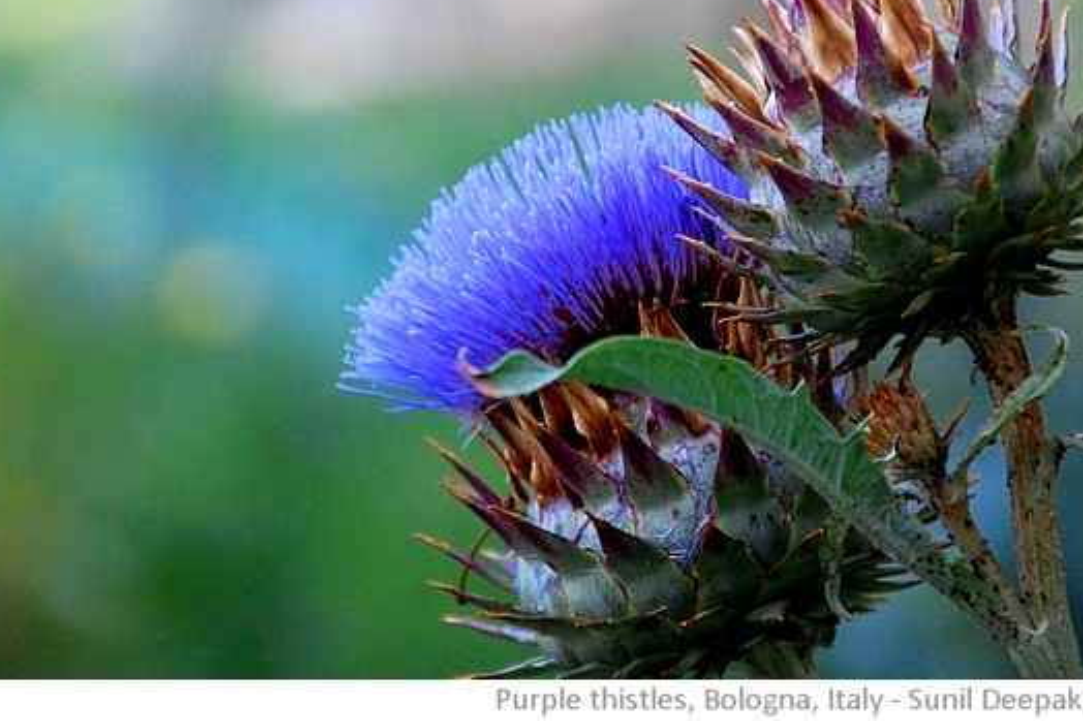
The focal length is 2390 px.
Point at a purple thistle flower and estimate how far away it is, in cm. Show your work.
Pixel: (540, 255)
Edge pixels: (342, 387), (718, 127)
Size in the image = √((718 - 342)² + (387 - 127)²) = 457 px
Physical size ≈ 7.3 cm
Distance from the camera = focal length · physical size / size in the image = 2390 · 7.3 / 457 = 38.2 cm
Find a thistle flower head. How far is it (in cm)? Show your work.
Pixel: (592, 459)
Edge pixels: (501, 158), (720, 674)
Size in the image = √((720 - 501)² + (674 - 158)²) = 561 px
Physical size ≈ 8.6 cm
Distance from the camera = focal length · physical size / size in the image = 2390 · 8.6 / 561 = 36.6 cm
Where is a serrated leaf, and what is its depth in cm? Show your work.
Pixel: (774, 436)
Edge pixels: (513, 354), (1013, 627)
Size in the image = √((1013 - 513)² + (627 - 354)²) = 570 px
Physical size ≈ 7.7 cm
Distance from the camera = focal length · physical size / size in the image = 2390 · 7.7 / 570 = 32.3 cm
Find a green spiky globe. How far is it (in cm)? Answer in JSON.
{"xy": [906, 155], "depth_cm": 32.5}
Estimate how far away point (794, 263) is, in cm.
33.2
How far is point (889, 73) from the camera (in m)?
0.333
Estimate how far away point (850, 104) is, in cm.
33.0
